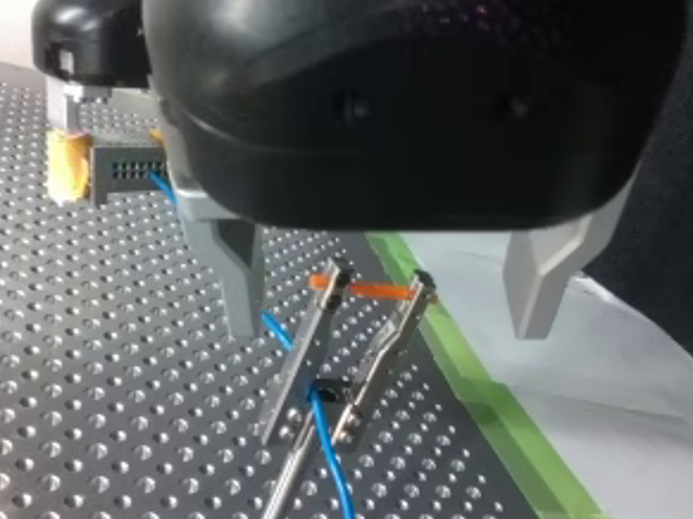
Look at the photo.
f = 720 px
The estimated distance from the orange-tipped clip at (367, 291) to the connector at (125, 163) is 17.0 centimeters.
The estimated distance from the surface at (134, 260) to the surface at (120, 46) is 22.7 centimeters.
The estimated distance from the surface at (225, 494) to the surface at (13, 208) is 27.2 centimeters.
The estimated distance from the surface at (3, 15) to the surface at (115, 170) is 54.2 centimeters.
Of the orange-tipped clip at (367, 291) and the connector at (125, 163), the camera is closer to the orange-tipped clip.
The z-distance from the camera to the surface at (3, 15) is 74.9 centimeters.
By my estimate, the surface at (225, 494) is 33.2 centimeters from the camera.
The depth of the surface at (134, 260) exceeds that of the surface at (120, 46) by 20.4 centimeters.
